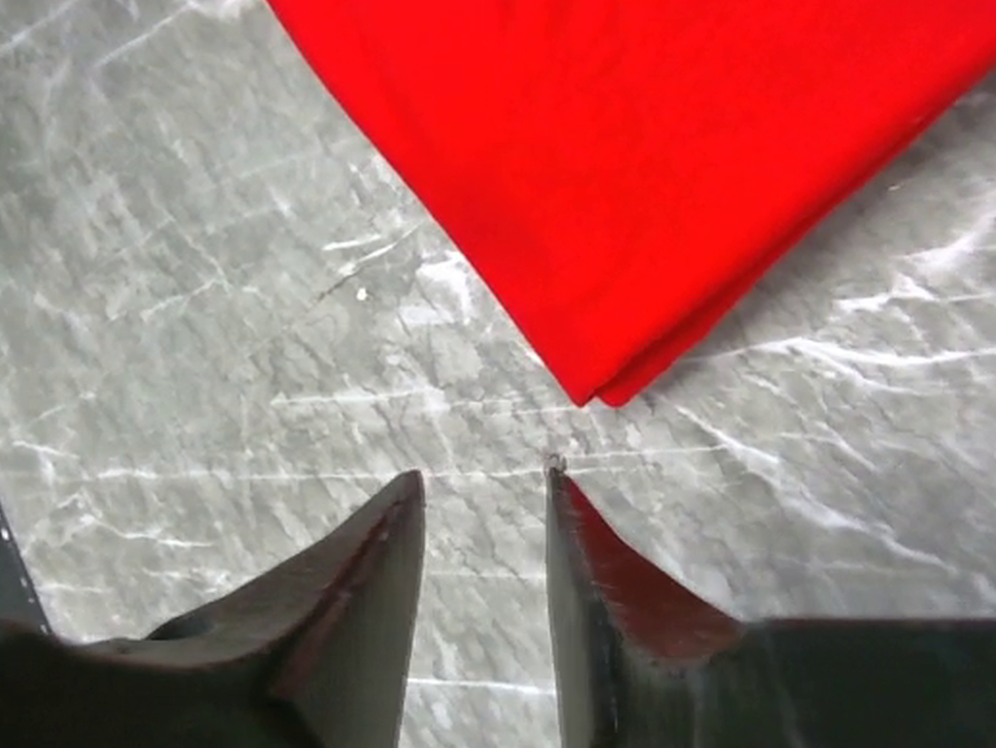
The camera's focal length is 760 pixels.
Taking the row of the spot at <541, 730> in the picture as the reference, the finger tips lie above it.
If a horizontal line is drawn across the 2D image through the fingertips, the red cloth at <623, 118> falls above it.
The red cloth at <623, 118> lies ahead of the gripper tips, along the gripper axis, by 9.5 centimetres.
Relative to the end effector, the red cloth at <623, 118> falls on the right.
